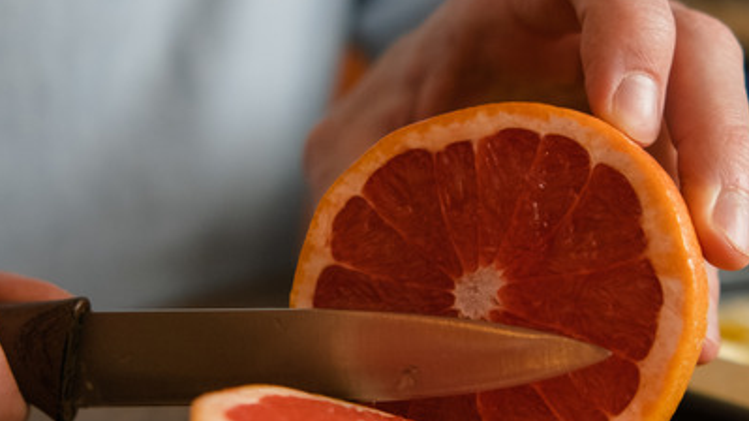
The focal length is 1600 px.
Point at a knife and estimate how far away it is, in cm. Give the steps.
Pixel: (265, 354)
Edges: (6, 354), (603, 354)
Apparent size = 603 - 6 = 597 px
Physical size: about 14.5 cm
Depth = focal length * physical size / apparent size = 1600 * 14.5 / 597 = 38.9 cm
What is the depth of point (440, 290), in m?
0.402
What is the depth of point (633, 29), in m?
0.418
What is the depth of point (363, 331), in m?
0.385
